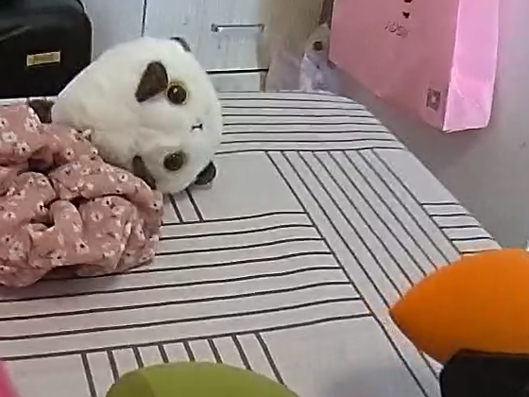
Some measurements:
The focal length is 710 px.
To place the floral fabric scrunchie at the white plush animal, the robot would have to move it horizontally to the right in the image.
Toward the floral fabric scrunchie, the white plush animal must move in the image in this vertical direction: down.
